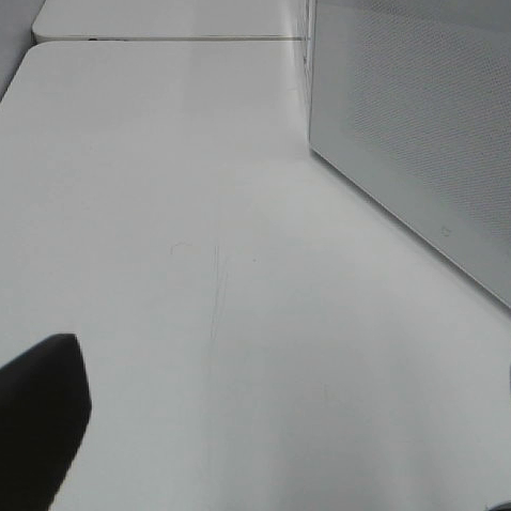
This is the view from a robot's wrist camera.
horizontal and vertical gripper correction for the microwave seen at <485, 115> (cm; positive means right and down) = 12.8, -1.8
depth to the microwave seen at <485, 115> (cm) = 35.8
